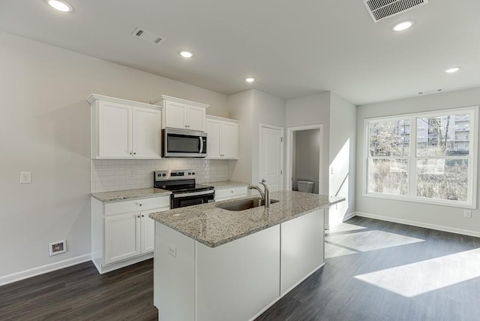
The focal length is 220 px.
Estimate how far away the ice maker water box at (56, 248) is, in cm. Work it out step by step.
Edges: (49, 250), (66, 245)
Real span ~ 22.3 cm
Span in the image = sqrt((66 - 49)**2 + (250 - 245)**2) = 18 px
Distance from the camera = focal length * real span / span in the image = 220 * 22.3 / 18 = 272.6 cm
